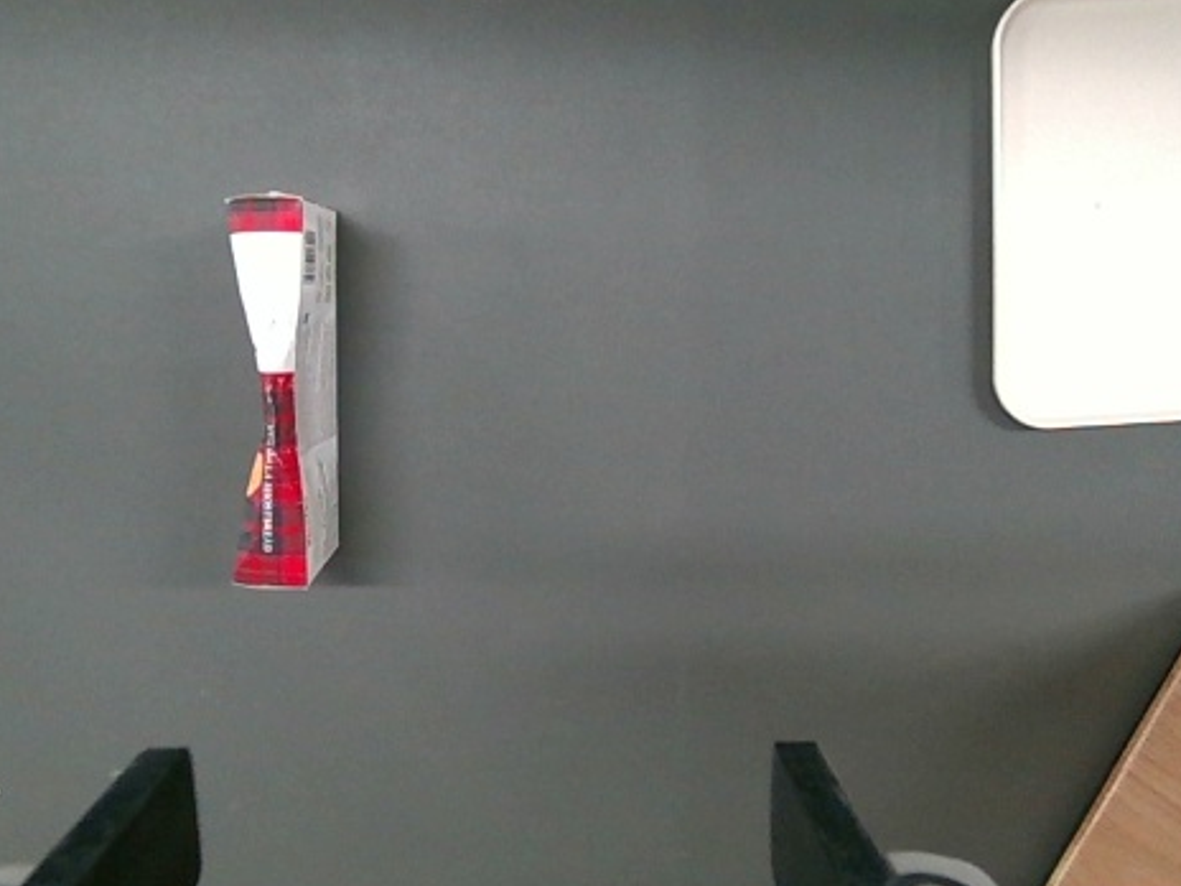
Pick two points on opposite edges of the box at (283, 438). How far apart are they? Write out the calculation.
True span ≈ 21.0 cm
Edge pixels: (282, 194), (285, 589)
Span in the image = sqrt((285 - 282)^2 + (589 - 194)^2) = 395 px
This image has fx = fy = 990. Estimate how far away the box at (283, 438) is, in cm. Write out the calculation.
Depth = focal length * true span / span in the image = 990 * 21.0 / 395 = 52.6 cm
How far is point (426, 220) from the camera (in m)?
0.608
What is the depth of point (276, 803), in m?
0.662
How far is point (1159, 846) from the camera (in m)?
0.579
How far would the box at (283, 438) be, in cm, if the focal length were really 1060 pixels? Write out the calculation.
Depth = focal length * true span / span in the image = 1060 * 21.0 / 395 = 56.4 cm
